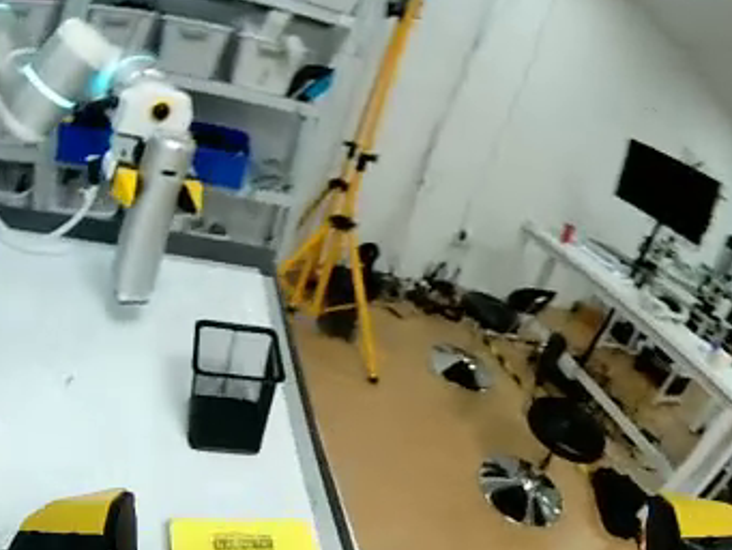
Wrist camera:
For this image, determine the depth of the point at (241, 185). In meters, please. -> 1.85 meters.
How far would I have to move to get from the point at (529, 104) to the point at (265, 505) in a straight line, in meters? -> 2.92 meters.
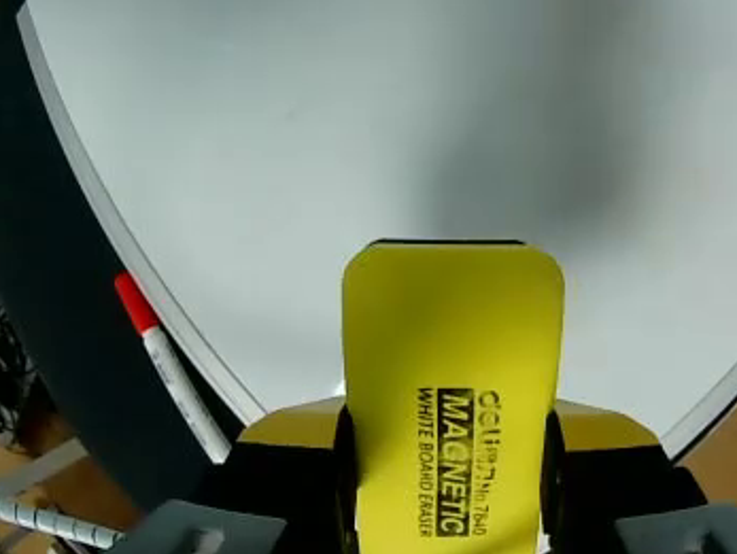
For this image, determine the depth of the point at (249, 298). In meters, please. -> 0.23 meters.
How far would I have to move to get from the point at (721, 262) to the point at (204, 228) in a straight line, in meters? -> 0.27 meters.
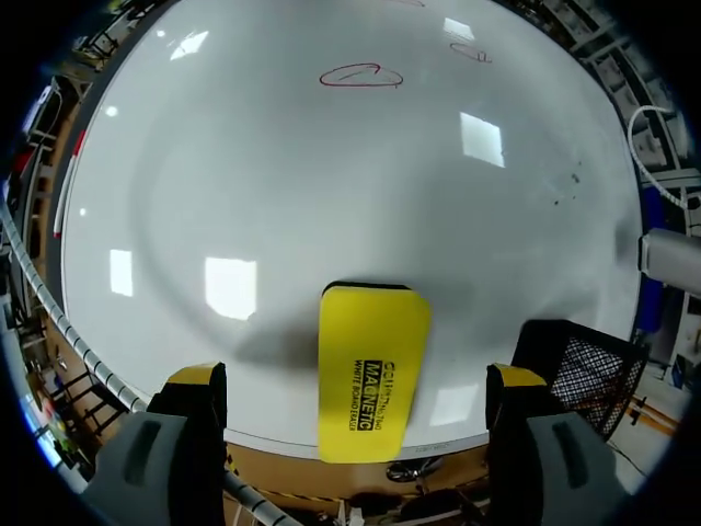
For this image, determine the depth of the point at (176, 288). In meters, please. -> 0.11 meters.
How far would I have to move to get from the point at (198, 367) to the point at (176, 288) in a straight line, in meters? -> 0.07 meters.
